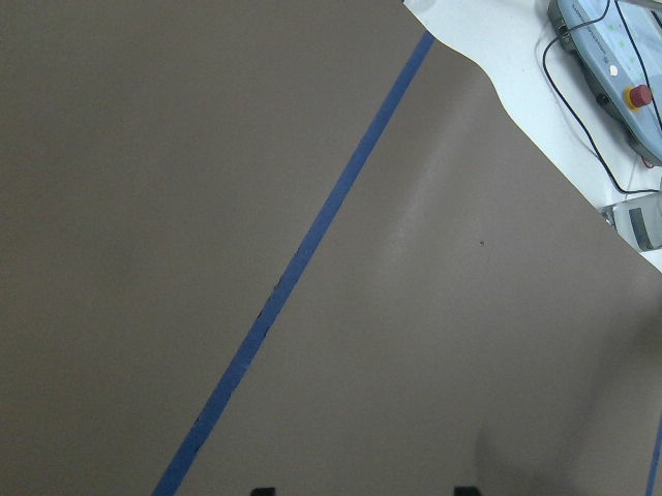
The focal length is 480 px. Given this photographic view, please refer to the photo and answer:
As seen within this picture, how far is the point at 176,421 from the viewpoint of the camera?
0.239 meters

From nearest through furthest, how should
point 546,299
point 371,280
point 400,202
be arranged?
point 371,280 < point 400,202 < point 546,299

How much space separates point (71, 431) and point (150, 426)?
0.111 ft

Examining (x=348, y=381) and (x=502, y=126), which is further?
(x=502, y=126)

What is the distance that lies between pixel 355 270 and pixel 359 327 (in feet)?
0.118

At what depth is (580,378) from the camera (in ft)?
1.326

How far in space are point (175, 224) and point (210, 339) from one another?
2.50 inches

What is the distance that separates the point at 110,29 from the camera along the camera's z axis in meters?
0.252

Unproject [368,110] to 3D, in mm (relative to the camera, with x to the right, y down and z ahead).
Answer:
(26, -97, 332)

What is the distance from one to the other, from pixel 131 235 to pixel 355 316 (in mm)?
139

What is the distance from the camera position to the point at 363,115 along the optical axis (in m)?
0.329

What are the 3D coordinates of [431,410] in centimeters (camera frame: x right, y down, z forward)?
(6.7, 10.7, 32.1)

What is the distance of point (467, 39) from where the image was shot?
0.549 m

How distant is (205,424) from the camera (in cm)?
24.6

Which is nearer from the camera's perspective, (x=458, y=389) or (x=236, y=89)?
(x=236, y=89)

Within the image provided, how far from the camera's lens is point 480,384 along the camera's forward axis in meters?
0.347

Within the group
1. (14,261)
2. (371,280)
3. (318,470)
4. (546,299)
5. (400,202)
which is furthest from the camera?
(546,299)

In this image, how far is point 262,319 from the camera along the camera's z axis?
0.271 m

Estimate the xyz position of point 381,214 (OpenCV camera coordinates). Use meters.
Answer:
(0.033, -0.025, 0.324)

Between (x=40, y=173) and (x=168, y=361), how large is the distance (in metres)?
0.108

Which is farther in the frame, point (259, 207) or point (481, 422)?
point (481, 422)

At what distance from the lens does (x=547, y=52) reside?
2.052 feet

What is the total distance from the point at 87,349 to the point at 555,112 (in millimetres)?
604
